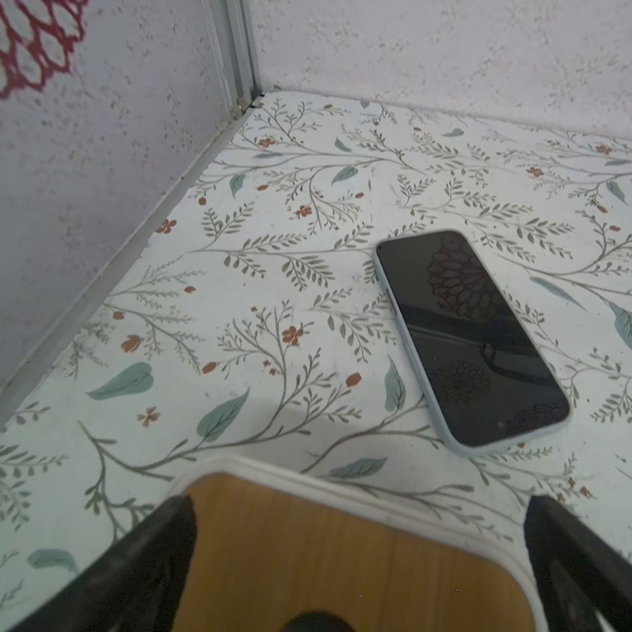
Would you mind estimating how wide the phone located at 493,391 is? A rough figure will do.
7 cm
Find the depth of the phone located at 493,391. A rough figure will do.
19 cm
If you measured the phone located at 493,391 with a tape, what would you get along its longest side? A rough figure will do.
14 cm
